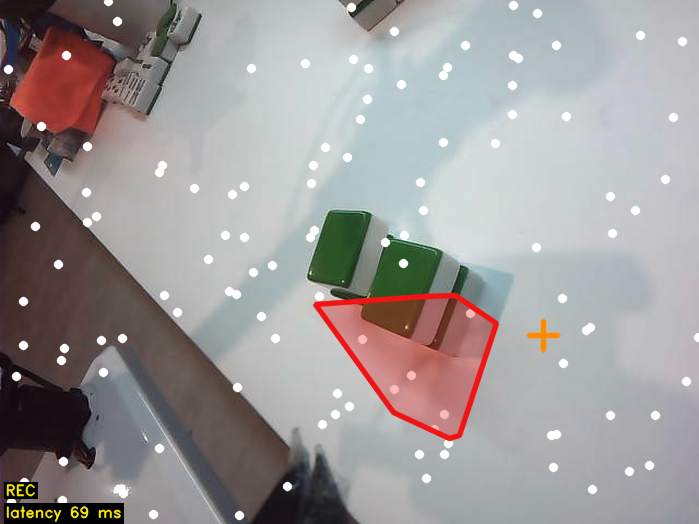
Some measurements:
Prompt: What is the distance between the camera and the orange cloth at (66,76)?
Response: Approximately 32.2 inches.

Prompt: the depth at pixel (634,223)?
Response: Approximately 8.5 inches.

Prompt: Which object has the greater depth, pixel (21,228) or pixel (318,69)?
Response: Pixel (21,228).

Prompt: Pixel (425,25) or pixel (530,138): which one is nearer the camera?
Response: Pixel (530,138).

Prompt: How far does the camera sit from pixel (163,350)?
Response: Approximately 72.5 inches.

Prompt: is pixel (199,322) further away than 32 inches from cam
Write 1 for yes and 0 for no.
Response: 0

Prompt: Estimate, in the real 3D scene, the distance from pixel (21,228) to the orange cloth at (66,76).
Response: Approximately 147.5 inches.

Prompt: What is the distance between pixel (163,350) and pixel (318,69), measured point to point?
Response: Approximately 64.7 inches.

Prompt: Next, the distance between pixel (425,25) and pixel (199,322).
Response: Approximately 11.7 inches.

